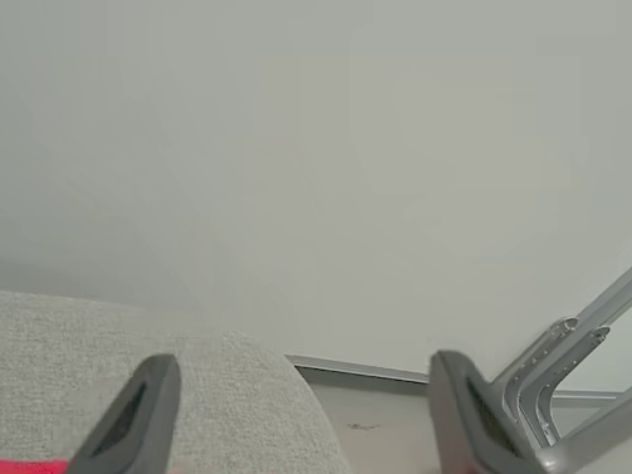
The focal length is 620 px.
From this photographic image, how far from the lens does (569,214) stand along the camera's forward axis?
0.71m

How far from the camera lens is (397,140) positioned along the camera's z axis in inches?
23.29

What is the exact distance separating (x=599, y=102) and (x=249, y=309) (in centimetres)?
41.0

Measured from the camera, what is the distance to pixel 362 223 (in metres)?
0.65

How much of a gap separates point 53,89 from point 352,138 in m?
0.25

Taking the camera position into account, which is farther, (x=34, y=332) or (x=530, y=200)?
(x=530, y=200)

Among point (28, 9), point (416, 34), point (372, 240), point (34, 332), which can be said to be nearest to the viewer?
point (34, 332)

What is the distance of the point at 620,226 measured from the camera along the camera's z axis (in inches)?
29.13

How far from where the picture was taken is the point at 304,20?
0.50 metres

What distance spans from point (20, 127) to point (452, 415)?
19.68 inches

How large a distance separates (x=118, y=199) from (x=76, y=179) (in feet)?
0.13

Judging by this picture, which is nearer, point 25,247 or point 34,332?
point 34,332

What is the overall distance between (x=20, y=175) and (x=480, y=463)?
0.53 meters

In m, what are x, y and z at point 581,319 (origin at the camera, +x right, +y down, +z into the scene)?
(0.354, 0.112, 0.840)

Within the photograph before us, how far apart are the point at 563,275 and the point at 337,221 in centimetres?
32.1

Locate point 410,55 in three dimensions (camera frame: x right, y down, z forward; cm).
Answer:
(7.6, -14.8, 53.9)

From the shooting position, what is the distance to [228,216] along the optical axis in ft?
1.99

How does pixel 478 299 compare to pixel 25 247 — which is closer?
pixel 25 247

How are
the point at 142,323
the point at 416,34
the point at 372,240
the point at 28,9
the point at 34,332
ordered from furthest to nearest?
the point at 372,240 → the point at 416,34 → the point at 28,9 → the point at 142,323 → the point at 34,332

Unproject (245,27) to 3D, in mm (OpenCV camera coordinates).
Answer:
(-55, -158, 493)

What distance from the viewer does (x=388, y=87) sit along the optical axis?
1.814 ft

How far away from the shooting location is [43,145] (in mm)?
518

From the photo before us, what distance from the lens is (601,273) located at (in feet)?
2.59
